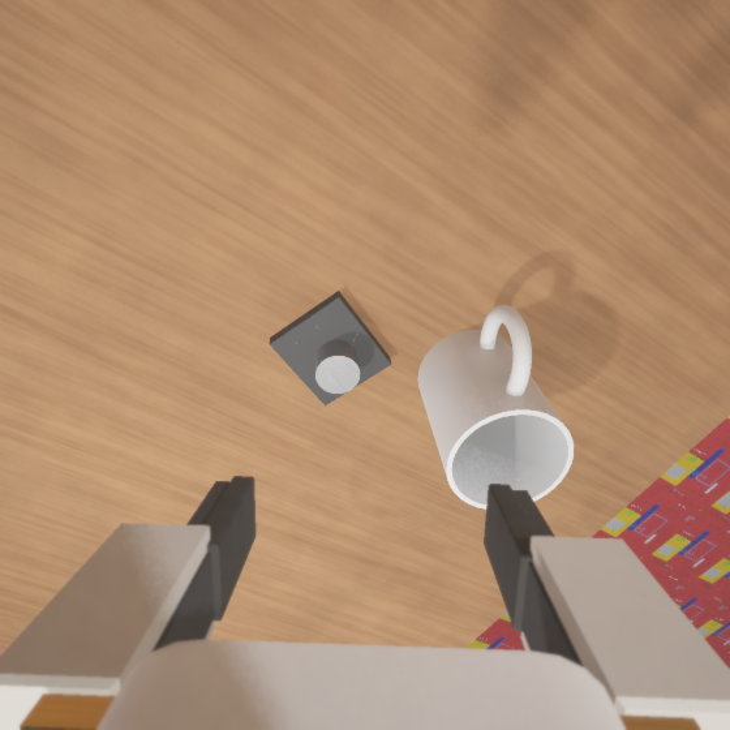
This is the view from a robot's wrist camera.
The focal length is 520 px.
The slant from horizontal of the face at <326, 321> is 0 degrees.
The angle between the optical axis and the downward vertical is 30 degrees.
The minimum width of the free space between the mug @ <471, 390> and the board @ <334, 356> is 2.3 centimeters.
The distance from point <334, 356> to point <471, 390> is 8.5 centimeters.
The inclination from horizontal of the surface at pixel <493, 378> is 90 degrees.
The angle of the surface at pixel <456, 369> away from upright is 0 degrees.
